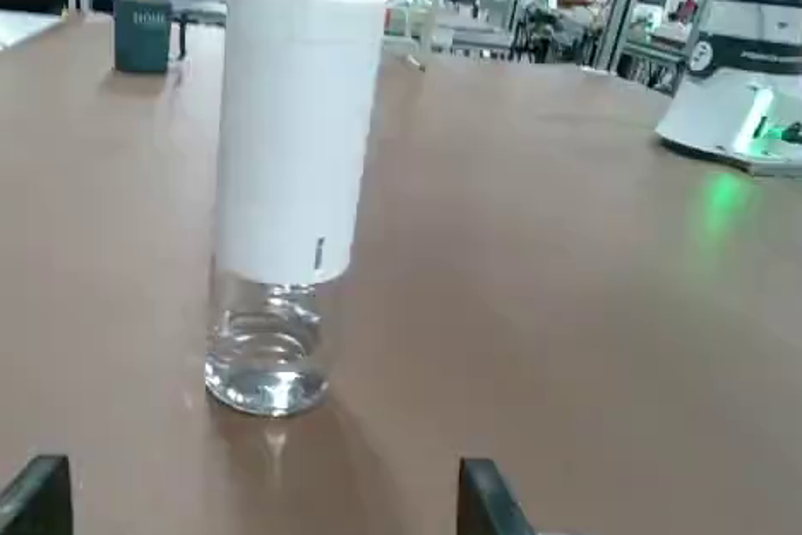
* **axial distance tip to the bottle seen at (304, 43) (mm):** 92
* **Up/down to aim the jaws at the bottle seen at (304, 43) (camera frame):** up
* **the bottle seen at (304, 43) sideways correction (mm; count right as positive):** 7
